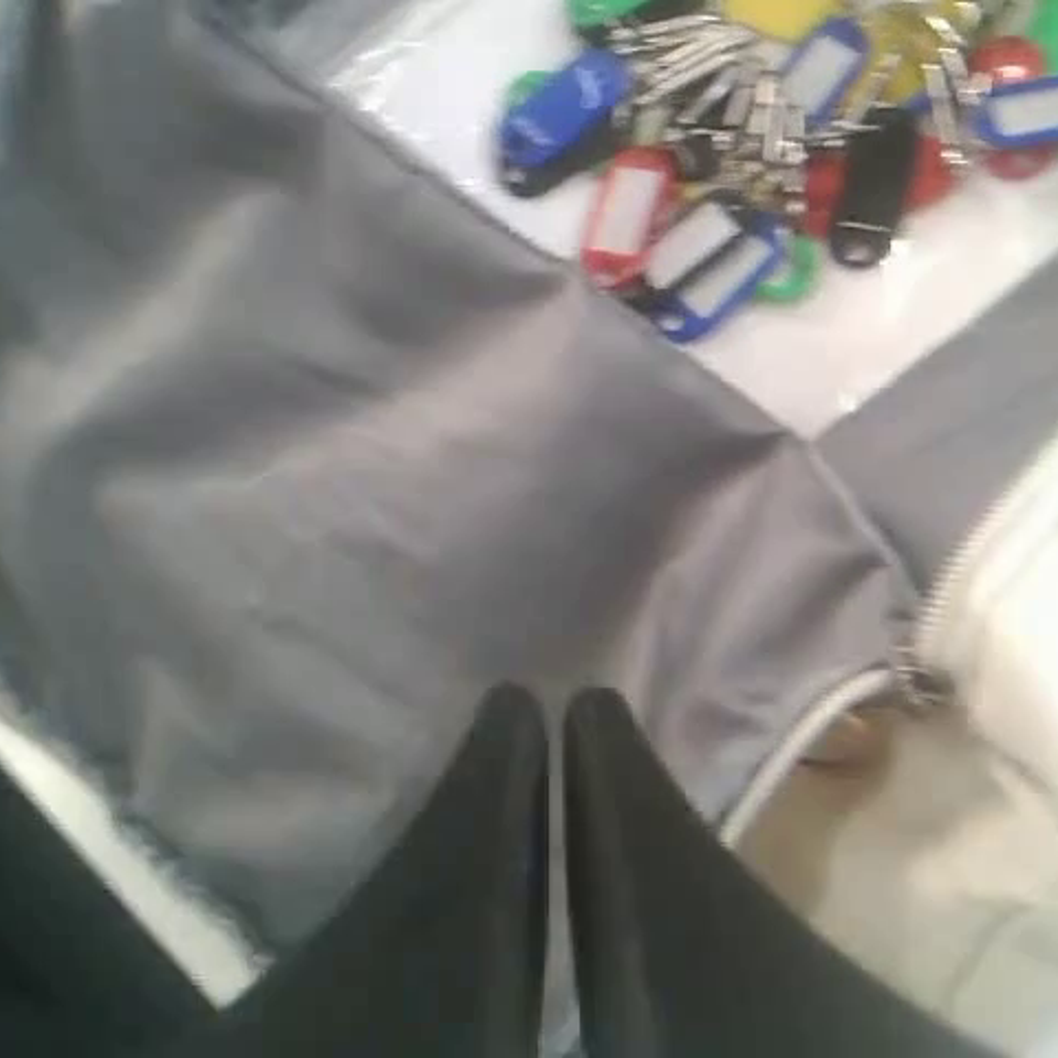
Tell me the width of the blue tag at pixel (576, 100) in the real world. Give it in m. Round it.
0.02
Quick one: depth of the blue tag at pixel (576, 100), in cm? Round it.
35
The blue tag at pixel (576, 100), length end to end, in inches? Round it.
2
